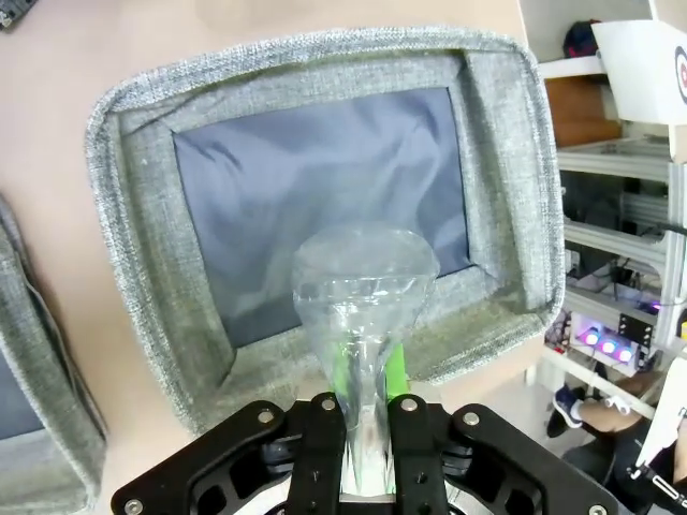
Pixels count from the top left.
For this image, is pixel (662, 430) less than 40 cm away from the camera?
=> no
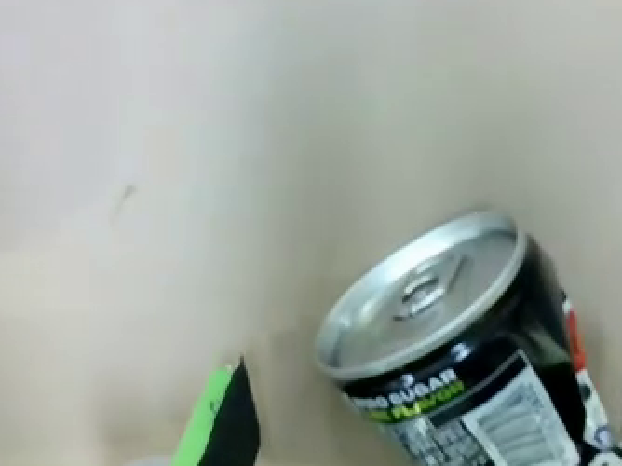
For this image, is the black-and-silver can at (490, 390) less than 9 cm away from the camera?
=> no
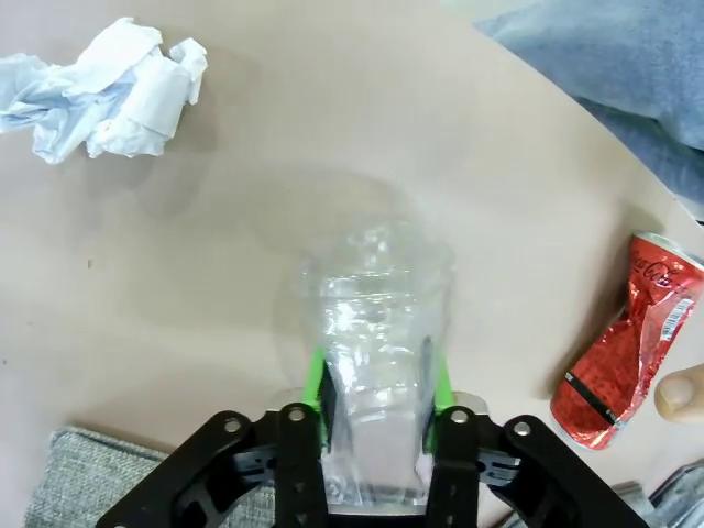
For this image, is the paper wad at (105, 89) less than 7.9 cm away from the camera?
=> no
